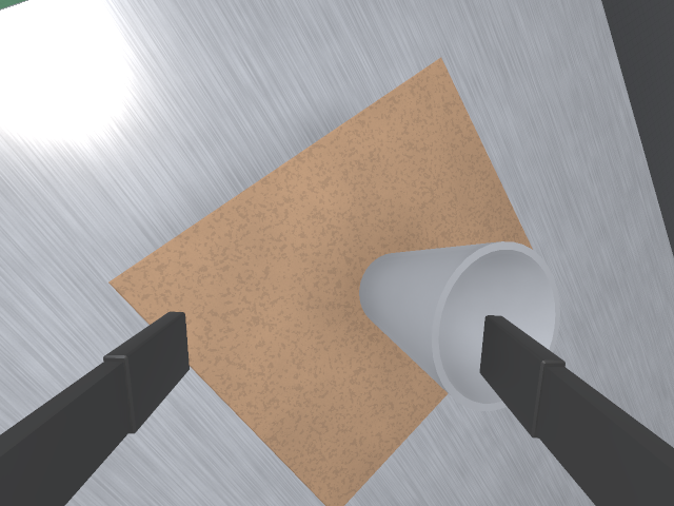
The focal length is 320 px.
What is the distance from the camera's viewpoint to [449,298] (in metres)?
0.181

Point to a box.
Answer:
(309, 271)

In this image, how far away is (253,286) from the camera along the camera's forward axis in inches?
6.47

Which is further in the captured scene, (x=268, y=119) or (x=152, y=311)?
(x=268, y=119)

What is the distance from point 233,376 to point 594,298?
48.2cm

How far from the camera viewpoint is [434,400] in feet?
0.699

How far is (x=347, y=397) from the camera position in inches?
7.43

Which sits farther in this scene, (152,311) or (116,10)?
(116,10)

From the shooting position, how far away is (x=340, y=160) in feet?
0.580

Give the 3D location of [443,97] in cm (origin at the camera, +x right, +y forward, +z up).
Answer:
(6.7, 19.9, 9.8)

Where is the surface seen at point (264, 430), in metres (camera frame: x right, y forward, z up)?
(-0.039, 0.172, -0.097)

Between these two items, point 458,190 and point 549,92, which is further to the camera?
point 549,92

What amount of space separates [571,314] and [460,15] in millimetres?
380

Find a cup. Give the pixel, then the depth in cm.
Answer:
(479, 292), 16.3 cm

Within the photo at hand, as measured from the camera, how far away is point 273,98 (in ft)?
0.845

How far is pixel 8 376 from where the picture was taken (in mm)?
209

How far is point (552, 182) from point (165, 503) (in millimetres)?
505

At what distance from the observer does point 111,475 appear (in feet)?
0.768

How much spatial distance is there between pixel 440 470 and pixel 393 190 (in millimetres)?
332
